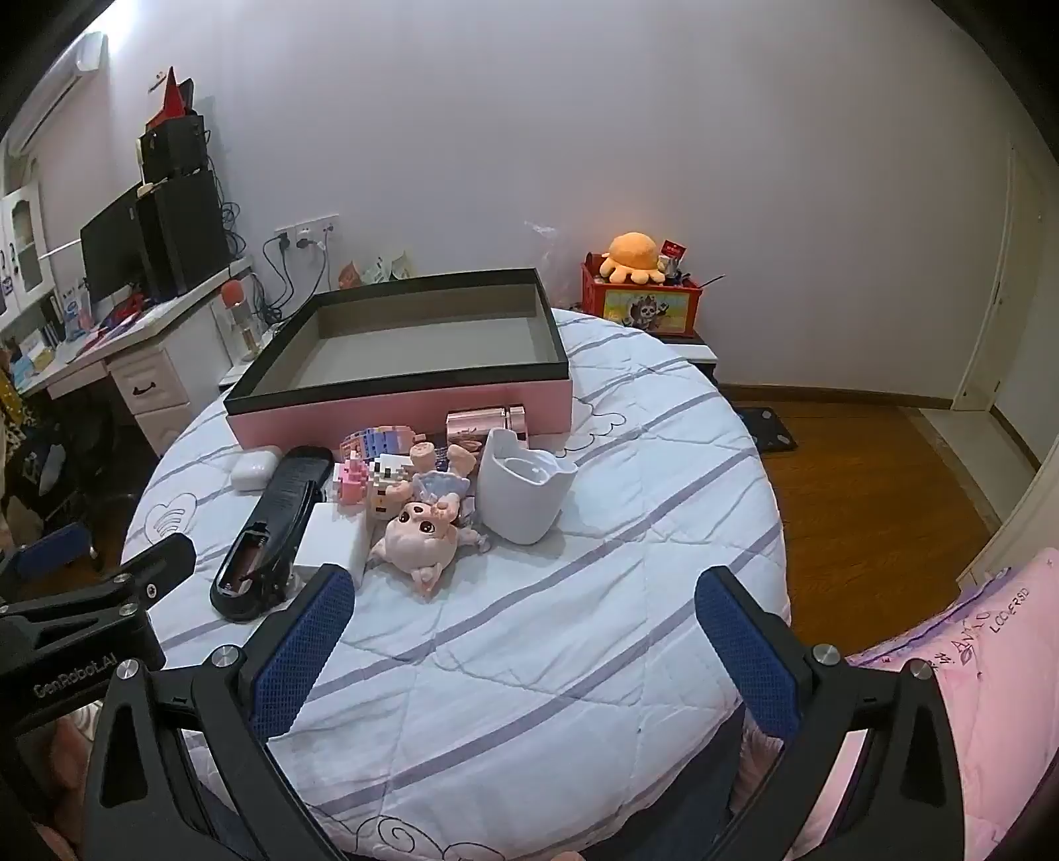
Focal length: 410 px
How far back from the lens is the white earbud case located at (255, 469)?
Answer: 0.267m
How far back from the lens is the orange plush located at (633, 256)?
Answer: 1.007m
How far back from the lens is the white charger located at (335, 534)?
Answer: 0.221m
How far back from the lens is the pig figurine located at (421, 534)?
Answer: 0.209m
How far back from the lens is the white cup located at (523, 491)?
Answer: 0.214m
